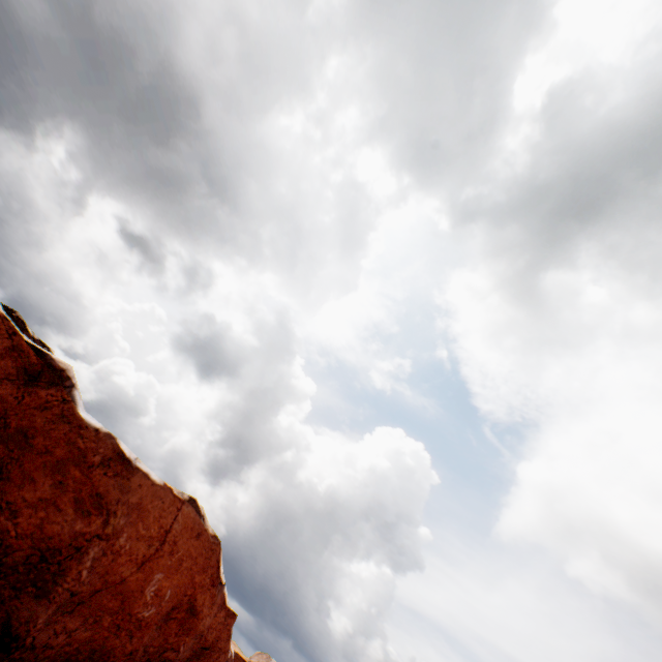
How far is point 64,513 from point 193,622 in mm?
11840

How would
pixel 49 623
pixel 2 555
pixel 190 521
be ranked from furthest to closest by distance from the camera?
1. pixel 190 521
2. pixel 49 623
3. pixel 2 555

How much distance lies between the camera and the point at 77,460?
12.9m

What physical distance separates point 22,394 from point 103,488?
4.79 m

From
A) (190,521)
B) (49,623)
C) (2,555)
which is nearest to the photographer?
(2,555)

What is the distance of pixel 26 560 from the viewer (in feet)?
40.5

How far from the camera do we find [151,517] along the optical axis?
1492cm

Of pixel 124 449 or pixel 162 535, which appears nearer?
pixel 124 449

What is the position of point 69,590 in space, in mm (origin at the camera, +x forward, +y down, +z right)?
(12938, 10128, -10208)

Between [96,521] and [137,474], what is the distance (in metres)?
2.09

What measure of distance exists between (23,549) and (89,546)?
2053 millimetres

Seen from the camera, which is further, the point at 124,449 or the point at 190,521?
the point at 190,521

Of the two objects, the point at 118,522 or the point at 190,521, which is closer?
the point at 118,522

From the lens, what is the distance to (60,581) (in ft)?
42.0

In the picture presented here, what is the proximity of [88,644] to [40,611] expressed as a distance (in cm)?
368

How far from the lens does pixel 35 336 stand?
5084 cm

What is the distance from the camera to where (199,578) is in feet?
60.0

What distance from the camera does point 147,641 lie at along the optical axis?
16.7 meters

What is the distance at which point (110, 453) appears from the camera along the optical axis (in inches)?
528

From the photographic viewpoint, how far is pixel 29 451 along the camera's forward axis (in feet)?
40.9

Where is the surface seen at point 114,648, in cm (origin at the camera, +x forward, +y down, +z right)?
(1521, 1457, -996)

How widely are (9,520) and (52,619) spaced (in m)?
4.49

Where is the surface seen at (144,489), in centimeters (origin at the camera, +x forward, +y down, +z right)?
(1427, 684, -805)
